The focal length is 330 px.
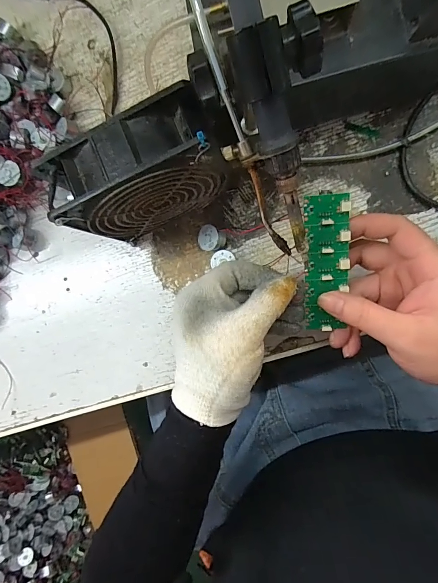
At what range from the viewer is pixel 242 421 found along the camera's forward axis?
0.422 meters

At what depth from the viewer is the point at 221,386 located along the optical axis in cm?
21.8

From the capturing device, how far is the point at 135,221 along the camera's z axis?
0.271 meters

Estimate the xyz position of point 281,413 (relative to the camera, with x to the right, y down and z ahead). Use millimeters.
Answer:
(74, 145, 390)

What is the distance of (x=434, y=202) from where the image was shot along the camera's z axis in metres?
0.277

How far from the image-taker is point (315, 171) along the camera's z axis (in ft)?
0.980

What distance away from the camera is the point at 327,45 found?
22.8cm

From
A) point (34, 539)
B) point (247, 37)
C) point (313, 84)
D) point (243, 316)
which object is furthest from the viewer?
point (34, 539)

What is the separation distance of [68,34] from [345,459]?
0.556 meters

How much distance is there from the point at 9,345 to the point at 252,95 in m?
0.345

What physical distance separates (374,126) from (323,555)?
0.372m

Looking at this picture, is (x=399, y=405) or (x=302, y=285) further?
(x=399, y=405)

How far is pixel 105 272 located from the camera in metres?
0.334

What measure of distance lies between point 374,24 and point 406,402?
0.355 meters

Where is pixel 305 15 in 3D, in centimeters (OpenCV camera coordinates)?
(4.2, -13.5, 16.0)

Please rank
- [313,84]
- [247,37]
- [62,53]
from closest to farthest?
[247,37] < [313,84] < [62,53]

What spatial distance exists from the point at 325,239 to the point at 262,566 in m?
0.282

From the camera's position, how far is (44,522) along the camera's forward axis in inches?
21.20

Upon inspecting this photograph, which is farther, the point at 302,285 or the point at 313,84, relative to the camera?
the point at 313,84

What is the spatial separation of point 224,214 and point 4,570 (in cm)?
62.3

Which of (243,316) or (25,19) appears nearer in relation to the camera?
(243,316)

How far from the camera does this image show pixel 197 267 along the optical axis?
0.319 m

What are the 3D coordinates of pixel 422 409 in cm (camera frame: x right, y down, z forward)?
(22.8, 13.2, 36.9)
